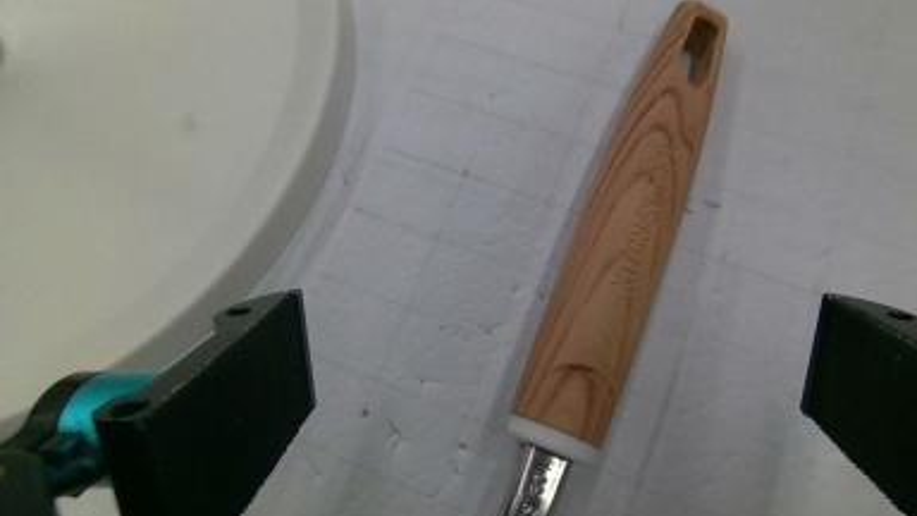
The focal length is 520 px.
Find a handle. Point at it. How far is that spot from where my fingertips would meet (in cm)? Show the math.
Where the fingertips would meet: pixel (550, 318), depth ≈ 11.4 cm
Handle: pixel (622, 249), depth ≈ 11.2 cm
Ahead = object depth − fingertip depth = 11.2 − 11.4 = -0.2 cm
Right of the fingertips ≈ 1.5 cm
Down from the fingertips ≈ -1.5 cm
Total distance = √(ahead² + right² + down²) = √((-0.2)² + 1.5² + (-1.5)²) = 2.1 cm
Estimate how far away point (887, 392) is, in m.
0.076
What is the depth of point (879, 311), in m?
0.082
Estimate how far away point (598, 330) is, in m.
0.107
